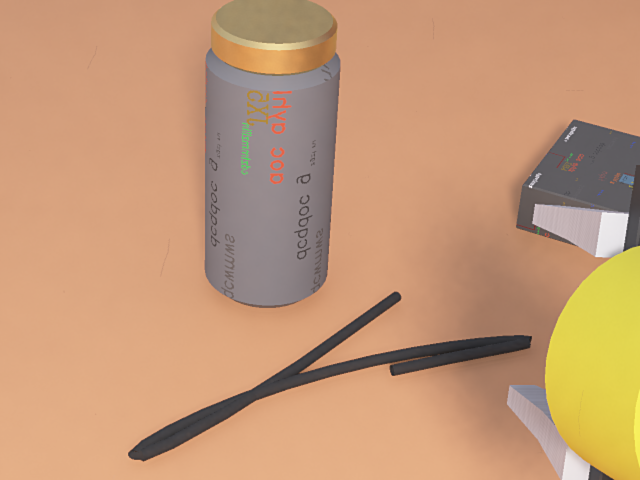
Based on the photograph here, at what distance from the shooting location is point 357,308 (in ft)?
2.159

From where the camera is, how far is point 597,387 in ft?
1.075

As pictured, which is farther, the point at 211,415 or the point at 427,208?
the point at 427,208

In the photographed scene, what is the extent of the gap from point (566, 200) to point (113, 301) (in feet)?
0.771

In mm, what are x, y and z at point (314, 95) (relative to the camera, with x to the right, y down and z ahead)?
(-2, -62, 593)

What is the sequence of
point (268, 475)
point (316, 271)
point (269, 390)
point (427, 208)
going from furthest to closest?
point (427, 208)
point (316, 271)
point (269, 390)
point (268, 475)

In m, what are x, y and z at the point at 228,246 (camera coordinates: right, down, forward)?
(-0.042, 0.003, 0.635)

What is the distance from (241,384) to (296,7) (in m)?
0.169

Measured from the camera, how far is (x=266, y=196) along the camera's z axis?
61.3 cm

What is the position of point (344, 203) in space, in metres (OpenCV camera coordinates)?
(0.013, -0.020, 0.737)

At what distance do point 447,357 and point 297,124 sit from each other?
126 millimetres

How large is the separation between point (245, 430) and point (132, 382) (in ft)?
0.192

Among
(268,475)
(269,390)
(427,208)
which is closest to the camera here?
(268,475)

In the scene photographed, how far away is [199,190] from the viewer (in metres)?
0.741

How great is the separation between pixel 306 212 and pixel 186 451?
4.92 inches

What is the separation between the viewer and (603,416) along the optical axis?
1.070 feet

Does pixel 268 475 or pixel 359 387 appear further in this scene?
pixel 359 387

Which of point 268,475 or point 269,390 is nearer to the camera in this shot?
point 268,475

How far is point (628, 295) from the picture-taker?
332 millimetres

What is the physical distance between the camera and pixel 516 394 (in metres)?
0.412

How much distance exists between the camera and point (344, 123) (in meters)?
0.813

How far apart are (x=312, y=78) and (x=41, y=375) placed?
0.580 ft

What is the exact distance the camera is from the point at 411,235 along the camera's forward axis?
28.12 inches
